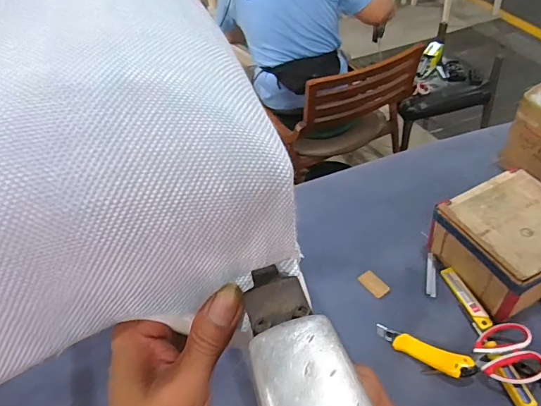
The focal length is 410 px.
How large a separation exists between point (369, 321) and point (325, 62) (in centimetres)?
118.9

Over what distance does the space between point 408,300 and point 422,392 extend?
0.553ft

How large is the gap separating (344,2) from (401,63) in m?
0.318

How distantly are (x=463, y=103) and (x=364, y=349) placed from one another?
1.470 meters

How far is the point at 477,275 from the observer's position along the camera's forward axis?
2.431 ft

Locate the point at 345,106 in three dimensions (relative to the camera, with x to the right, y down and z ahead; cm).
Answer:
(27.2, -34.7, 147.7)

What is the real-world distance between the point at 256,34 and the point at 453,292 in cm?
120.7

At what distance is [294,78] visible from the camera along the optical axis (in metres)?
1.596

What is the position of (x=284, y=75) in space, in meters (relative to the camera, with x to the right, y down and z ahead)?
(0.057, -0.488, 1.589)

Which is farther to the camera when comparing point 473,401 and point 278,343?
point 473,401

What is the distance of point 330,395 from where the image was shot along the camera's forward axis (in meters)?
0.154

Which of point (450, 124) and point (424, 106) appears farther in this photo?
point (450, 124)

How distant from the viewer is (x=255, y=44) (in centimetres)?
158.6

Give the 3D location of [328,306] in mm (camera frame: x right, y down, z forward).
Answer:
(116, 207, 813)

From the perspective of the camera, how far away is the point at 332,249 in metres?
0.904

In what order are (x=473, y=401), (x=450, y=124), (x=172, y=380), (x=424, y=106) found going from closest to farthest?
(x=172, y=380) → (x=473, y=401) → (x=424, y=106) → (x=450, y=124)

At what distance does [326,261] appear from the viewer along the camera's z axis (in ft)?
2.908

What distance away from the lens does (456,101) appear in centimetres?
180.8

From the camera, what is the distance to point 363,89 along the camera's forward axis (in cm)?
146.7

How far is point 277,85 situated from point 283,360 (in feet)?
5.051

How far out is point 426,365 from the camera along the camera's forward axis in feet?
2.251

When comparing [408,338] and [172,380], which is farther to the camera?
[408,338]

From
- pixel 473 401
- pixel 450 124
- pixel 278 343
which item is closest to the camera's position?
pixel 278 343
